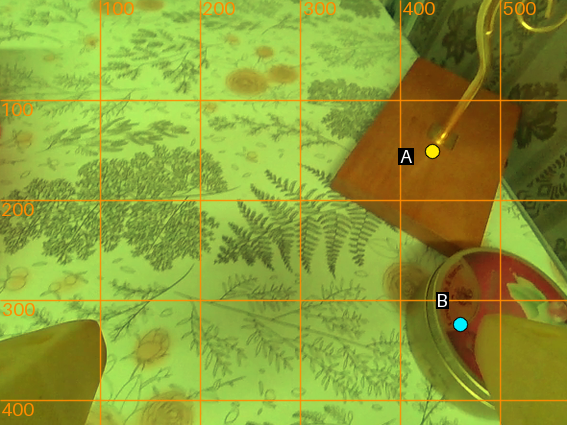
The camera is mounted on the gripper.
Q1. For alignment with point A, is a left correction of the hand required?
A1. No

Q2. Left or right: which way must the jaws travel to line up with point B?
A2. Right

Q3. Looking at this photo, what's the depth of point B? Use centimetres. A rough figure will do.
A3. About 21 cm

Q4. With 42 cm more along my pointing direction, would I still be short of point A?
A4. No

